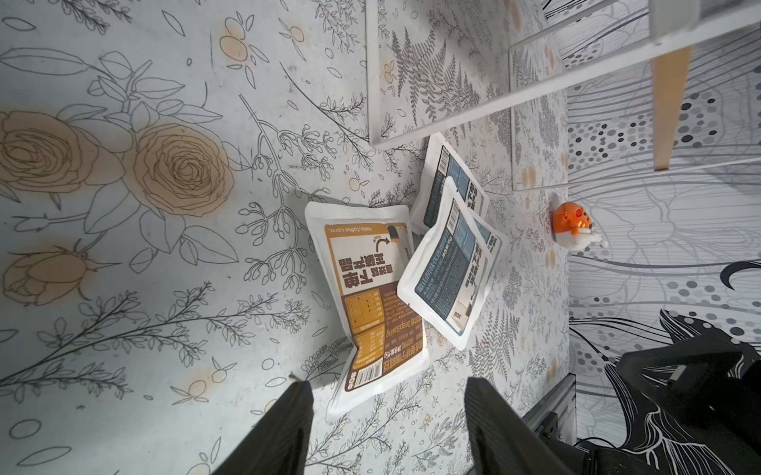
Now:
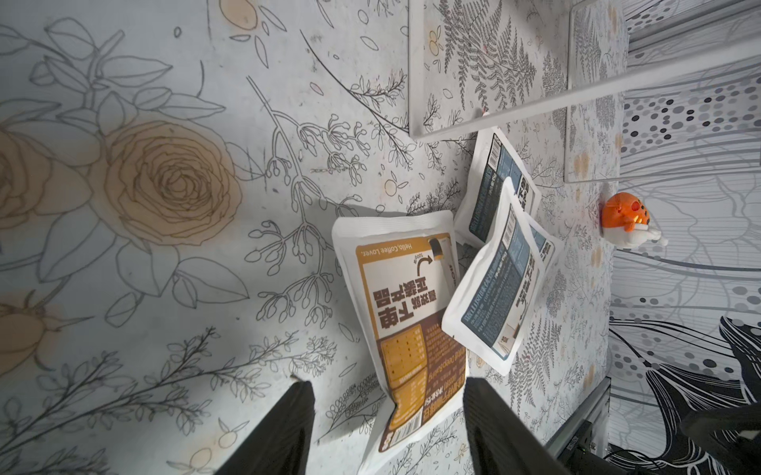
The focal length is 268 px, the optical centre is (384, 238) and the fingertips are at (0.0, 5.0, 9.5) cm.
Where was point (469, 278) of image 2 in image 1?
[420, 255]
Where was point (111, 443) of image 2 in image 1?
[129, 364]
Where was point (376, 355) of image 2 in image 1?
[341, 309]
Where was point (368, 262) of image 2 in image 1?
[334, 237]
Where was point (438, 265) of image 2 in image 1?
[395, 246]
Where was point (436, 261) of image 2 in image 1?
[392, 243]
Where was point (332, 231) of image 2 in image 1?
[305, 212]
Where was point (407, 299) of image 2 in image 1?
[367, 268]
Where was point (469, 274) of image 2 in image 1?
[419, 253]
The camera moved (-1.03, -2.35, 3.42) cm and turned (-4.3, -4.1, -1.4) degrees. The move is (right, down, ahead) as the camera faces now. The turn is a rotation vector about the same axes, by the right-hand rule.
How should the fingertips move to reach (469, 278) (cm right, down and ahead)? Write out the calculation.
In image 1: (420, 255)
Lens distortion: small
With the camera's turn undone = (420, 255) rotated by (4.3, 4.1, 1.4) degrees = (439, 236)
Parallax in y = 236 - 278 = -42 px
Pixels from centre = 236 - 238 = -2 px
Depth = (focal length · move down - pixels from centre · move ahead) / parallax = (268 · (-2.35) - (-2) · 3.42) / (-42) = (-629.8 - (-6.84)) / (-42) = -622.96 / (-42) = 14.8 cm
Right of the camera ≈ 4.7 cm
Down from the camera ≈ 2.0 cm
From the fingertips = (right, down, depth) - fingertips = (4.7, 2.0, 14.8) - (0.0, 5.0, 9.5) = (4.7, -3.0, 5.3) cm
Between the fingers? no
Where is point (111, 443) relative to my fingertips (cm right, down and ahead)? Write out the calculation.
In image 1: (129, 364)
Lens distortion: small
With the camera's turn undone = (129, 364) rotated by (4.3, 4.1, 1.4) degrees = (167, 328)
Parallax in y = 328 - 443 = -115 px
Pixels from centre = 328 - 238 = 90 px
Depth = (focal length · move down - pixels from centre · move ahead) / parallax = (268 · (-2.35) - 90 · 3.42) / (-115) = (-629.8 - 307.8) / (-115) = -937.6 / (-115) = 8.2 cm
Right of the camera ≈ -8.3 cm
Down from the camera ≈ 5.8 cm
From the fingertips = (right, down, depth) - fingertips = (-8.3, 5.8, 8.2) - (0.0, 5.0, 9.5) = (-8.3, 0.8, -1.3) cm
Between the fingers? no
